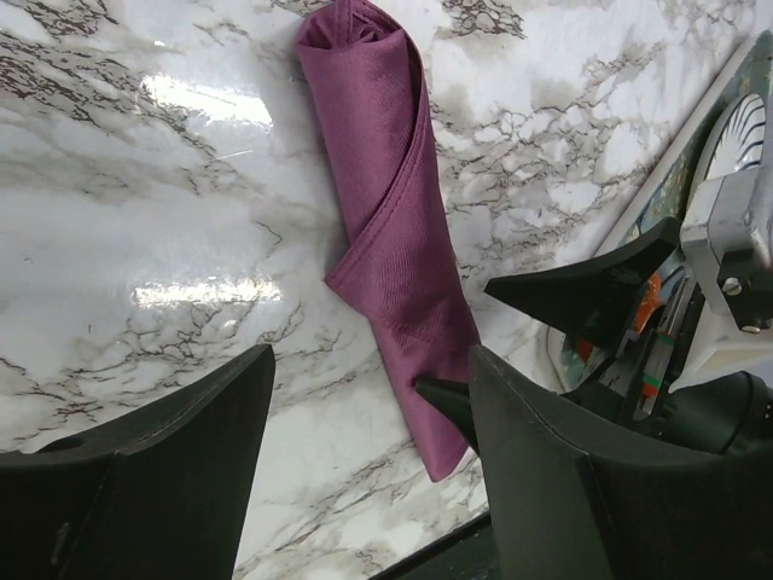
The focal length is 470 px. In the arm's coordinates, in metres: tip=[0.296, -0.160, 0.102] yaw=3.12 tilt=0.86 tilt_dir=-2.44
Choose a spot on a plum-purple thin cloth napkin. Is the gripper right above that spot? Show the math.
Plum-purple thin cloth napkin: pixel (395, 274)
Spot straight below the gripper: (247, 287)
Error right in the picture ≈ 0.064 m
Error up in the picture ≈ -0.001 m
Picture right, in the arm's axes = (cos(yaw), sin(yaw)) = (cos(3.12), sin(3.12)) = (-1.000, 0.022)
Picture up, in the arm's axes = (-sin(yaw), cos(yaw)) = (-0.022, -1.000)
Move = error right × picture right + error up × picture up = 0.064 × (-1.000, 0.022) + (-0.001) × (-0.022, -1.000) = (-0.064, 0.002) m
Target = tip + move = (0.296, -0.160) + (-0.064, 0.002) = (0.232, -0.158) m
Length of the move = √((-0.064)² + 0.002²) = 0.064 m
Lined up (within 0.02 m)? 0.064 ≥ 0.02, so no
